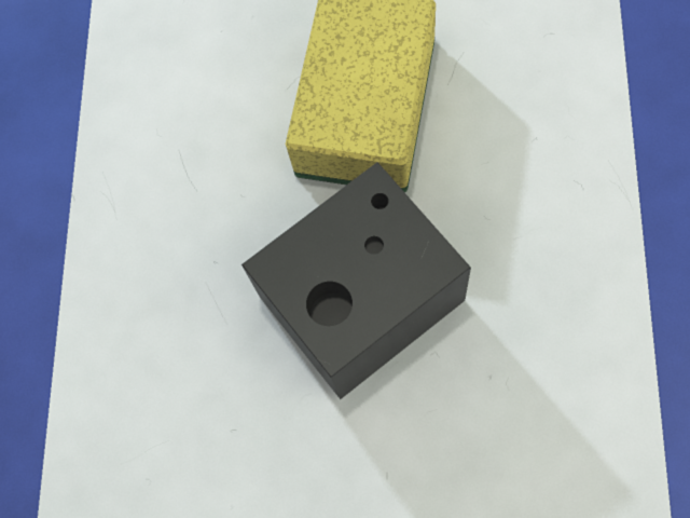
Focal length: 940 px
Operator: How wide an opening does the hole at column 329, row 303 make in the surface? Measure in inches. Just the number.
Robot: 0.8
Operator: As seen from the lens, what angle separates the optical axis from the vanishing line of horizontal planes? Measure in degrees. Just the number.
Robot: 71
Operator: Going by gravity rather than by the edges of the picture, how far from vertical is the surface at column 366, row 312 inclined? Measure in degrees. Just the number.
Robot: 90
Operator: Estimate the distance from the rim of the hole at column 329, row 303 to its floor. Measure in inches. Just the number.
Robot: 0.7
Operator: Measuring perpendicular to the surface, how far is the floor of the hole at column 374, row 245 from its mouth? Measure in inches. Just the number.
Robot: 0.2
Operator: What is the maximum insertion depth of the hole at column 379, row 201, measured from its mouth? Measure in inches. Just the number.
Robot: 0.6
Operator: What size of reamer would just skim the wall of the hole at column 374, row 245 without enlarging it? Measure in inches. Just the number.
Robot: 0.3
